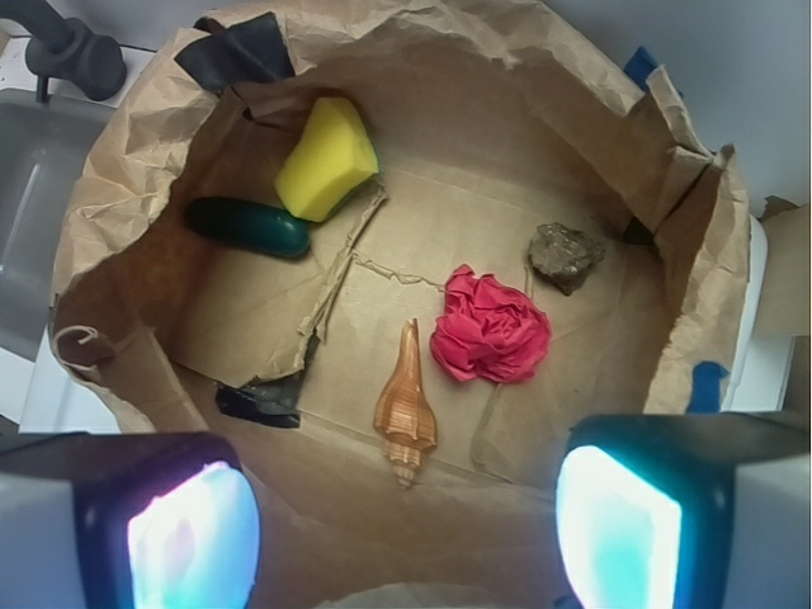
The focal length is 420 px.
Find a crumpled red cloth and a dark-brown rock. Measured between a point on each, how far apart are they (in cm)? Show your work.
Crumpled red cloth: at (490, 329), depth ≈ 19.6 cm
Dark-brown rock: at (566, 256), depth ≈ 21.0 cm
Difference across the image ≈ 5.6 cm
Depth difference = 21.0 − 19.6 = 1.4 cm
Distance = √(difference across the image² + depth difference²) = √(5.6² + 1.4²) = 5.8 cm
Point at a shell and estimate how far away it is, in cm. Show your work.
Location: (407, 407)
Edges: (375, 409), (425, 400)
Span in pixels = √((425 − 375)² + (409 − 400)²) = 51 px
True span ≈ 2.6 cm
Distance = focal length × true span / span in pixels = 420 × 2.6 / 51 = 21.4 cm
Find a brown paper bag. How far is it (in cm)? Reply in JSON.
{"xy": [126, 217], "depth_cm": 14.6}
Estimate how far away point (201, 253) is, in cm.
24.4
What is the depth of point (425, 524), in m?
0.20
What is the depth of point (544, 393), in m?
0.23
